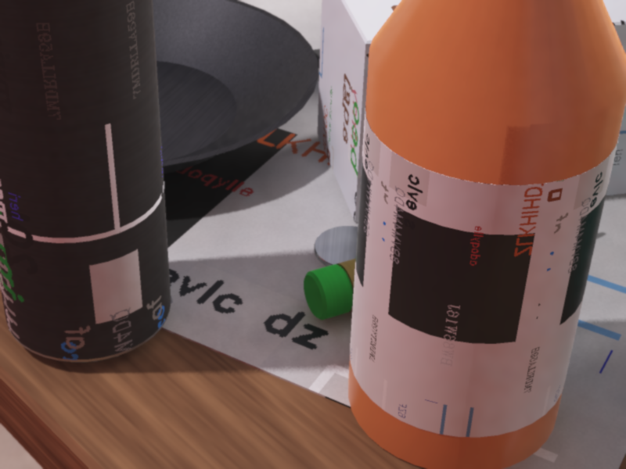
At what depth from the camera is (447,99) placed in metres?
0.254

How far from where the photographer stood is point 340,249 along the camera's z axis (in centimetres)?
40.0

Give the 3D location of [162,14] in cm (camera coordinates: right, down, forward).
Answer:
(-6.9, -10.1, 51.6)

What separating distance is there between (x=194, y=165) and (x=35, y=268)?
0.422 feet

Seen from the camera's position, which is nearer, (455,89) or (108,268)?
(455,89)

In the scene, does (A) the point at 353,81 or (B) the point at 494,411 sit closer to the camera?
(B) the point at 494,411

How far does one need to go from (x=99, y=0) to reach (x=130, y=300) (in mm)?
98

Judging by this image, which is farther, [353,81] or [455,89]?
[353,81]

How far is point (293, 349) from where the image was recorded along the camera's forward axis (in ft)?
1.182

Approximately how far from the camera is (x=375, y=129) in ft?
0.907

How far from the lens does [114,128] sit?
30.4 cm

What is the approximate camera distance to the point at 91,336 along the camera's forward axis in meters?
0.341

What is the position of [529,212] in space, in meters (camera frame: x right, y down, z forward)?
(0.051, -0.005, 0.266)

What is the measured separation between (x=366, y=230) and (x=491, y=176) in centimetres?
4.7

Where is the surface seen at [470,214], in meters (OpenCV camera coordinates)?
(0.037, -0.005, 0.267)

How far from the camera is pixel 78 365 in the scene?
35.2cm

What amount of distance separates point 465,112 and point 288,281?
14.8 cm

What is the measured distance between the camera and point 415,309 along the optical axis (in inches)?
11.43

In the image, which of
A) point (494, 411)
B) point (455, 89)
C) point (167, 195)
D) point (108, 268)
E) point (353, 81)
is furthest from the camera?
point (167, 195)

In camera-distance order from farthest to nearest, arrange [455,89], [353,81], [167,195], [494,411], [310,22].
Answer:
[310,22] > [167,195] > [353,81] > [494,411] > [455,89]

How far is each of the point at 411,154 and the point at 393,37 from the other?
2.8cm

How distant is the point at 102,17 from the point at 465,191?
0.102 metres

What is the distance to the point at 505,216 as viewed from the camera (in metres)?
0.266
